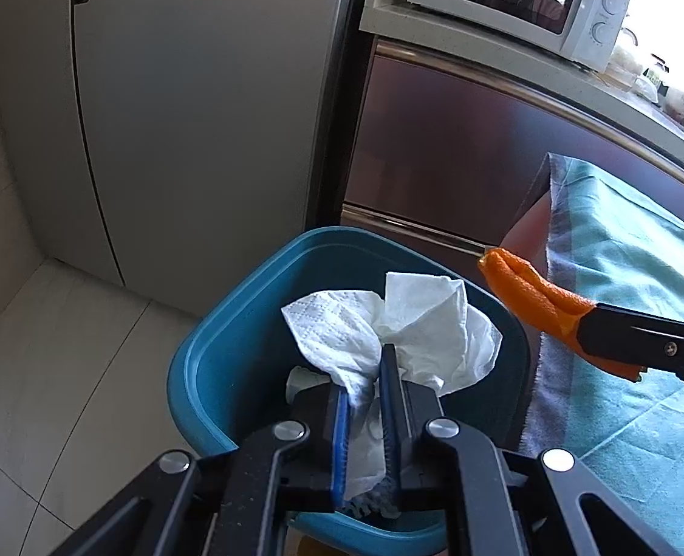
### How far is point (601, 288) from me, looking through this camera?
20.6 cm.

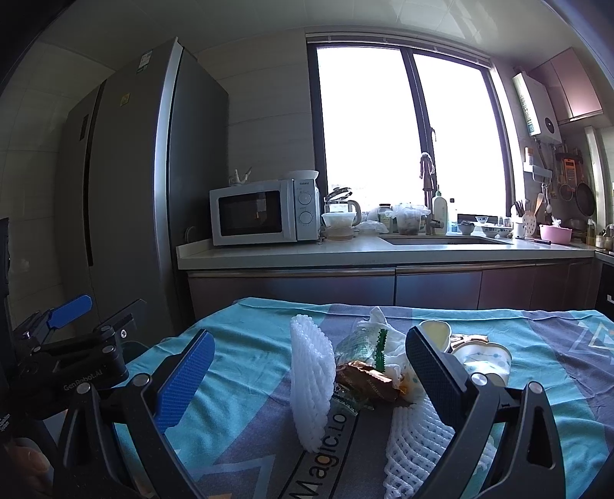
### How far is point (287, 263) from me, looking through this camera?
73.3 cm.

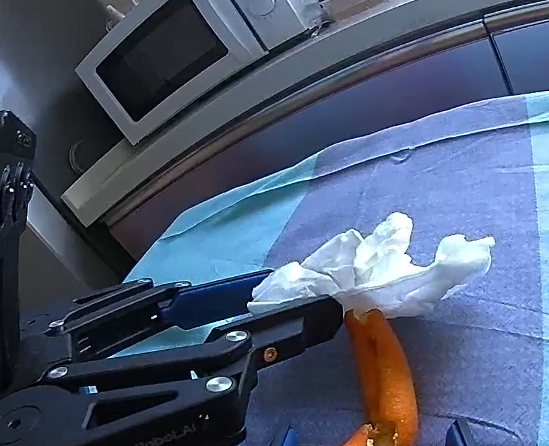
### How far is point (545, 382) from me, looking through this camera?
10.1 cm.

